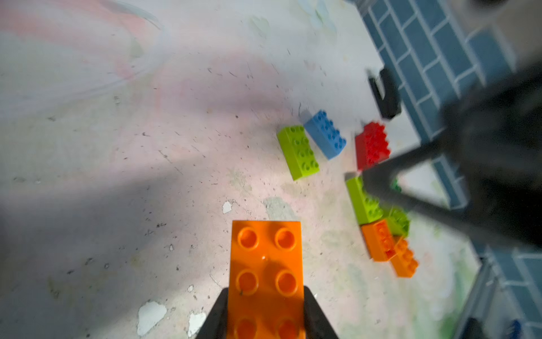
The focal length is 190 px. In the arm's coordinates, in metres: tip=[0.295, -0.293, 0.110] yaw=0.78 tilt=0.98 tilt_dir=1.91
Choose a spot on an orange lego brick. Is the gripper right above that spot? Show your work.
Orange lego brick: at (265, 264)
Where the gripper would land: (265, 289)
Offset right in the image ~ -0.010 m
Offset up in the image ~ 0.011 m
Image right, in the arm's axes = (cos(yaw), sin(yaw)) = (cos(0.78), sin(0.78)) = (0.711, 0.703)
Image up, in the arm's axes = (-sin(yaw), cos(yaw)) = (-0.703, 0.711)
Move = offset right * image right + offset up * image up = -0.010 * (0.711, 0.703) + 0.011 * (-0.703, 0.711) = (-0.015, 0.001) m
Target = tip + move = (0.295, -0.293) + (-0.015, 0.001) = (0.280, -0.292) m
Length of the move = sqrt((-0.015)**2 + 0.001**2) = 0.015 m
Lined up (within 0.02 m)? 0.015 < 0.02, so yes
